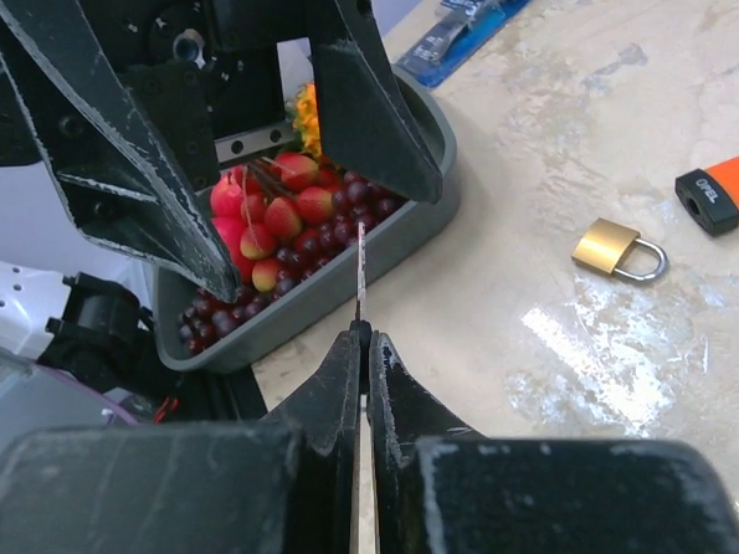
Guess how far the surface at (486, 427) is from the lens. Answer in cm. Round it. Depth: 33 cm.
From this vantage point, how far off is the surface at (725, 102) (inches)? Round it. 14 in or so.
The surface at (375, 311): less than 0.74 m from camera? Yes
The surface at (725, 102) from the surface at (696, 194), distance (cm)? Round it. 11 cm
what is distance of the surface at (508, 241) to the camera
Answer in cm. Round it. The surface at (508, 241) sits about 40 cm away.
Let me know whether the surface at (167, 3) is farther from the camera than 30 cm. No
